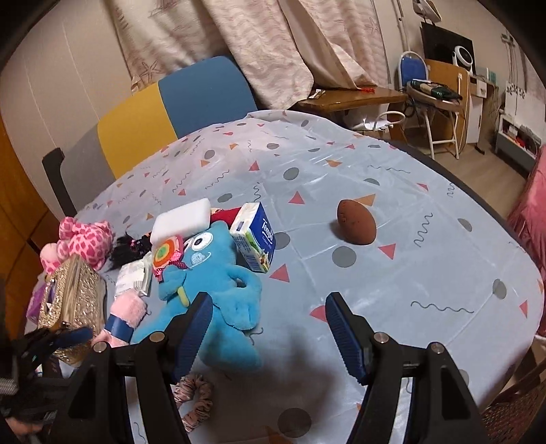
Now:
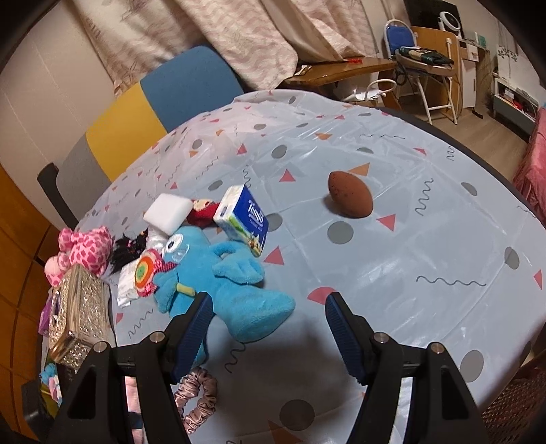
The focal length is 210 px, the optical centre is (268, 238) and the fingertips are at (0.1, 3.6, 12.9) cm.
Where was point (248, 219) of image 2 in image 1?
[261, 236]
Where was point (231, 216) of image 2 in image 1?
[248, 232]
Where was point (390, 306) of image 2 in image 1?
[385, 327]
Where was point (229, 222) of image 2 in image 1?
[245, 237]
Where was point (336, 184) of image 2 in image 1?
[345, 212]
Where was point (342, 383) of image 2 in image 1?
[338, 393]
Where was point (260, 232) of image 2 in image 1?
[269, 249]
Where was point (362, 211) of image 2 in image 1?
[366, 239]
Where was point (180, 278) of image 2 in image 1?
[185, 283]
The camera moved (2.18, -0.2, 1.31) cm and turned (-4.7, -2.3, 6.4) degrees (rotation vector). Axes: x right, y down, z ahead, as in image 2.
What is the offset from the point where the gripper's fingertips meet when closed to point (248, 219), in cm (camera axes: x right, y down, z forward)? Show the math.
In image 1: (261, 236)
Lens distortion: small
Without the rotation = (261, 236) rotated by (4.7, 2.3, -6.4) degrees = (268, 219)
Shift in x = 268 - 248 = 20 px
Pixels from centre = 268 - 268 = 0 px
Depth = (focal length * move right - pixels from centre * move ahead) / shift = (210 * 2.18 - 0 * 1.31) / 20 = (457.8 - 0) / 20 = 457.8 / 20 = 22.9 cm
Right of the camera = (x - centre x) * depth / focal length = (248 - 268) * 22.9 / 210 = -2.2 cm
Down from the camera = (y - centre y) * depth / focal length = (219 - 238) * 22.9 / 210 = -2.1 cm
From the fingertips = (right, down, depth) - fingertips = (-2.2, -2.1, 22.9) - (0.1, 3.6, 12.9) = (-2.3, -5.7, 10.0) cm
Between the fingers? no
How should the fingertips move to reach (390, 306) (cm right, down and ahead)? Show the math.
In image 1: (385, 327)
Lens distortion: too large to triangulate
Estimated depth ≈ 16.4 cm
Right of the camera ≈ 11.4 cm
Down from the camera ≈ 6.4 cm
From the fingertips = (right, down, depth) - fingertips = (11.4, 6.4, 16.4) - (0.1, 3.6, 12.9) = (11.3, 2.8, 3.5) cm
Between the fingers? no
